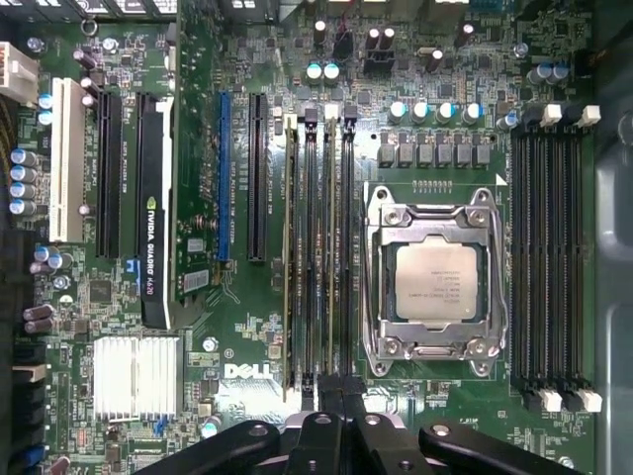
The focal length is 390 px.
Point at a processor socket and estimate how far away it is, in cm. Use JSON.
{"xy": [432, 283], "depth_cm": 20.7}
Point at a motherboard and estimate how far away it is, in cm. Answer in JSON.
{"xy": [248, 335], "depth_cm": 21.4}
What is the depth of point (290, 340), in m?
0.208
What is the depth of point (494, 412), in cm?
21.3
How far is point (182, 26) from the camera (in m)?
0.147
